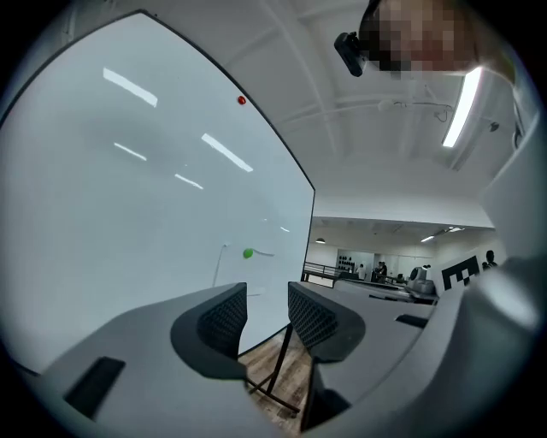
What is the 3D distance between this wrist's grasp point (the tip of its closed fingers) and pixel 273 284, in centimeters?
42.2

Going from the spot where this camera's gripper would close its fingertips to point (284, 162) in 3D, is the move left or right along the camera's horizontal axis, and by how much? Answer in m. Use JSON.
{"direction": "right", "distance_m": 0.039}

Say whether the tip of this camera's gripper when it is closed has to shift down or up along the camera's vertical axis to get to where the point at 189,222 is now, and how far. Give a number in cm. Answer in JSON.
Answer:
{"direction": "up", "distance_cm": 4.6}

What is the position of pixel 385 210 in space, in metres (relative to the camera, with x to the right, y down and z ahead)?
(2.540, -0.184, 2.390)

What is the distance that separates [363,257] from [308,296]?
7170mm

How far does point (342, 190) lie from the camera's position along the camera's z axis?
2.967 meters

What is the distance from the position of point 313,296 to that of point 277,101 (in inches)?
108.85

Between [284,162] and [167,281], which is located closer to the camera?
[167,281]

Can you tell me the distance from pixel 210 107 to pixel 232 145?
0.115 meters

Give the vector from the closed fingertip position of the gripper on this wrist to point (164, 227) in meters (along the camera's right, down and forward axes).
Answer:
(-0.205, -0.037, 0.083)

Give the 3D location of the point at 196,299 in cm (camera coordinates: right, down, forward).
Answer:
(-5.0, 5.3, 6.9)

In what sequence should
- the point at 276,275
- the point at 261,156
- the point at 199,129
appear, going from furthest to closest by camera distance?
the point at 276,275
the point at 261,156
the point at 199,129

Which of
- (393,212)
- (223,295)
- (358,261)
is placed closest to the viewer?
(223,295)

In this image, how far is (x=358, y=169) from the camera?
8.733 ft

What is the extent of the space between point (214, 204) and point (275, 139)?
1.232 feet

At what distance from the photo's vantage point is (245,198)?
0.358 metres

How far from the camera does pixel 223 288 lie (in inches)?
3.63

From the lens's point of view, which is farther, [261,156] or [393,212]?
[393,212]

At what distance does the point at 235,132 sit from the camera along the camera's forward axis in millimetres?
313

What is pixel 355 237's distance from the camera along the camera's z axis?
5.253 m

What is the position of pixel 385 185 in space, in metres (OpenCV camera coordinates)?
(2.630, -0.796, 2.425)

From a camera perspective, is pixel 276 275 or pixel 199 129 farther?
pixel 276 275

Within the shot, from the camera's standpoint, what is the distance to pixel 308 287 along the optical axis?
0.309 ft

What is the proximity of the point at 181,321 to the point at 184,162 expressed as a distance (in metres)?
0.271

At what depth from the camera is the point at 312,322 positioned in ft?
0.236

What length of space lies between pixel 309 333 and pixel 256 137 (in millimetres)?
477

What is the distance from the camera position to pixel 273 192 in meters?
0.471
